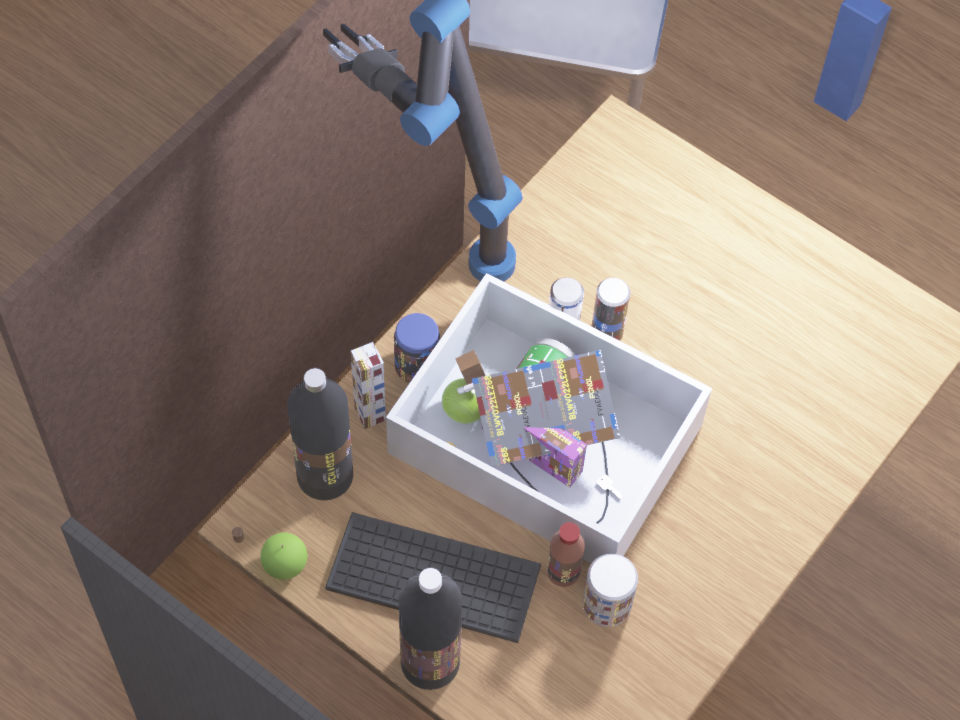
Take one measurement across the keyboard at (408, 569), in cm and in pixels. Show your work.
Physical size ≈ 29.9 cm
Opposite edges: (338, 550), (529, 603)
Size in pixels = sqrt((529 - 338)^2 + (603 - 550)^2) = 198 px
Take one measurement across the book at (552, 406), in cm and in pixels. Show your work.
Physical size ≈ 19.8 cm
Opposite edges: (482, 422), (609, 394)
Size in pixels = sqrt((609 - 482)^2 + (422 - 394)^2) = 130 px
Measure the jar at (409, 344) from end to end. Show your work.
Physical size ≈ 9.7 cm
Opposite edges: (395, 365), (429, 317)
Size in pixels = sqrt((429 - 395)^2 + (365 - 317)^2) = 59 px
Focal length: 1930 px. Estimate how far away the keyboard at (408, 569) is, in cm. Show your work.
Depth = focal length * physical size / size in pixels = 1930 * 29.9 / 198 = 291.4 cm
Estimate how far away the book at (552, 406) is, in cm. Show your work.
Depth = focal length * physical size / size in pixels = 1930 * 19.8 / 130 = 294.0 cm
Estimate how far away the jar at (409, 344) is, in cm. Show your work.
Depth = focal length * physical size / size in pixels = 1930 * 9.7 / 59 = 317.3 cm
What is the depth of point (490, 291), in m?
3.064
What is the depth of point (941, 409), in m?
4.006
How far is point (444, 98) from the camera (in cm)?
277.0
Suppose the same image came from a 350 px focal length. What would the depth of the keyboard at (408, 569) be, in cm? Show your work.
Depth = focal length * physical size / size in pixels = 350 * 29.9 / 198 = 52.9 cm
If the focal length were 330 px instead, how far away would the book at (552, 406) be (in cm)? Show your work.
Depth = focal length * physical size / size in pixels = 330 * 19.8 / 130 = 50.3 cm
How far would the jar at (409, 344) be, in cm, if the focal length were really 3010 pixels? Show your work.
Depth = focal length * physical size / size in pixels = 3010 * 9.7 / 59 = 494.9 cm
